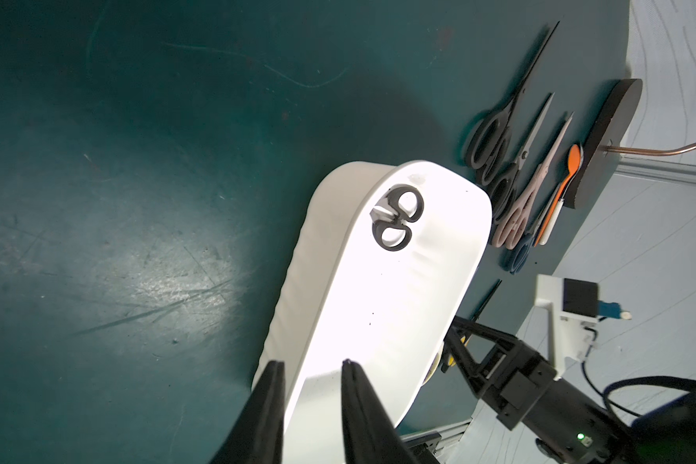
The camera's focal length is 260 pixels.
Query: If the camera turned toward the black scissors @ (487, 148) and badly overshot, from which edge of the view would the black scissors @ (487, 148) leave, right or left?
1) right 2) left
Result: 2)
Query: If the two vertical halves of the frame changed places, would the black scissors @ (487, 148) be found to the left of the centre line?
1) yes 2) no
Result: 1)
